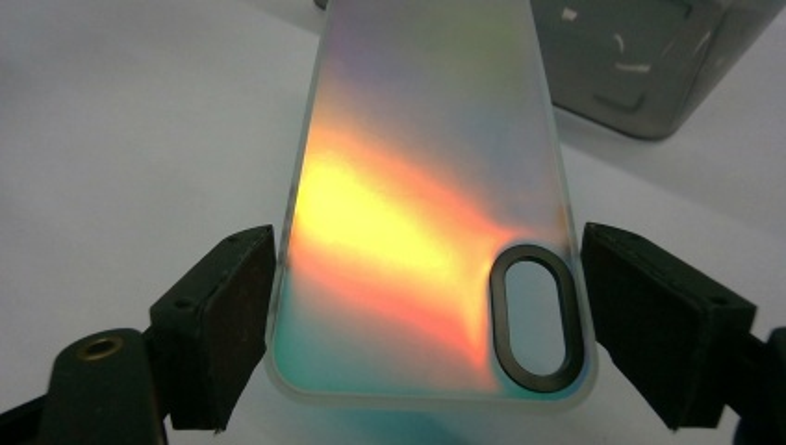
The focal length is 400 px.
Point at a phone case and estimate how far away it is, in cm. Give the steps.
Pixel: (429, 201)
Opposite edges: (291, 204), (568, 204)
Apparent size = 568 − 291 = 277 px
Physical size ≈ 7.5 cm
Distance from the camera = focal length × physical size / apparent size = 400 × 7.5 / 277 = 10.8 cm
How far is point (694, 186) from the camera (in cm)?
17.8
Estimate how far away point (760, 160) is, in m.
0.19
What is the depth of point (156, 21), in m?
0.24
